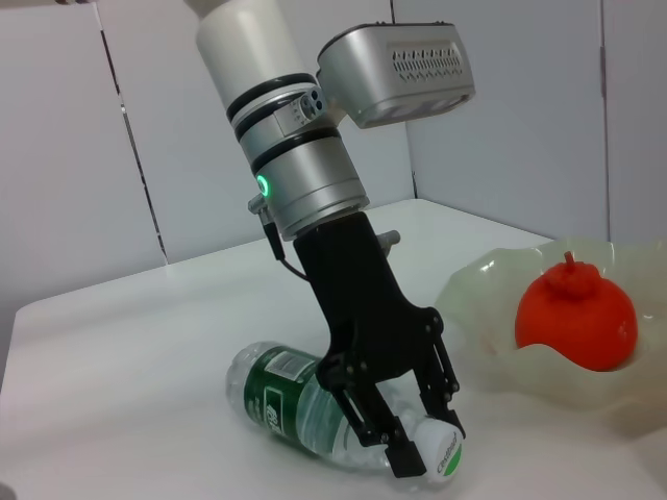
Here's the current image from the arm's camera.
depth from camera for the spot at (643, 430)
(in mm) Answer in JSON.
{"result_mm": 396}
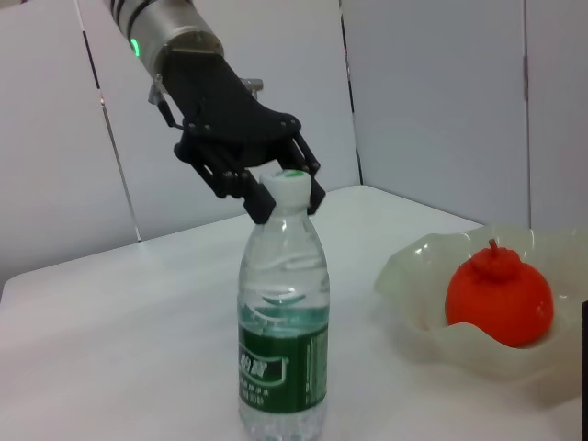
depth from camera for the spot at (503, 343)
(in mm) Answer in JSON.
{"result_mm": 449}
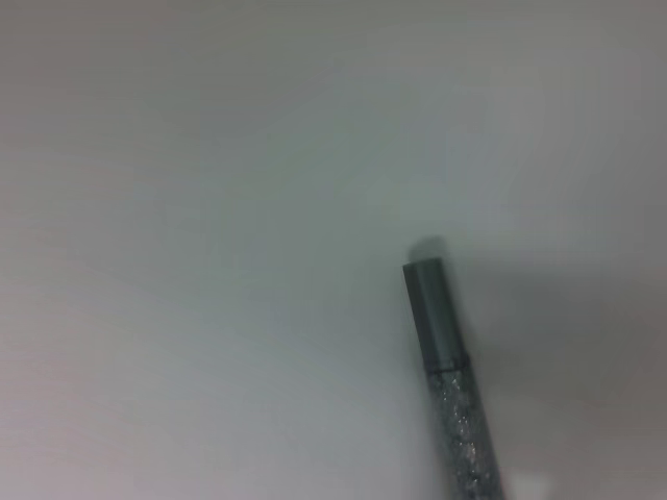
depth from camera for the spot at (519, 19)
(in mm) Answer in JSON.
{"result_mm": 198}
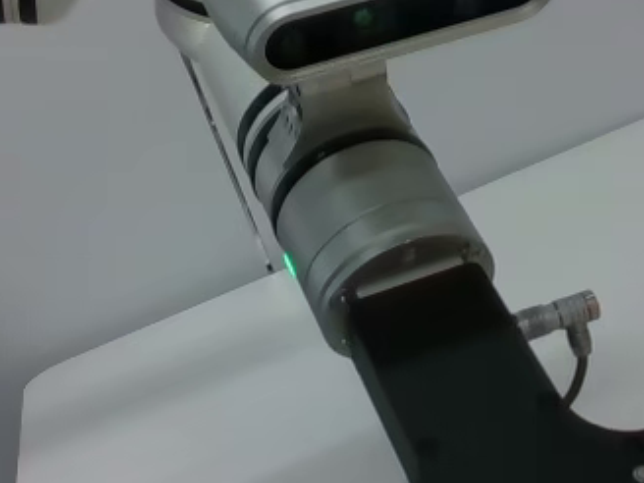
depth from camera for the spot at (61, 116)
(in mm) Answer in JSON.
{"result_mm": 847}
